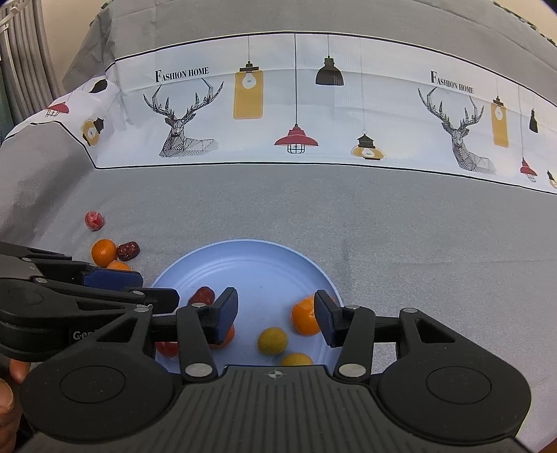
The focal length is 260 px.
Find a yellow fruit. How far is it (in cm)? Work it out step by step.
Location: (273, 338)
Edge pixels: (257, 341), (288, 341)
Span in the image = 288 - 257 = 31 px
Physical span ~ 2.7 cm
Distance = focal length * physical span / span in the image = 260 * 2.7 / 31 = 22.6 cm
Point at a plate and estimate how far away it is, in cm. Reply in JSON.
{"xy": [271, 277], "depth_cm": 28.0}
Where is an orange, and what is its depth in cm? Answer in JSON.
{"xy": [304, 321], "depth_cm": 22.2}
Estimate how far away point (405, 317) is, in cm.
8.3
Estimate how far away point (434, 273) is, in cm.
27.3
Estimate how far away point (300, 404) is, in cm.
4.7
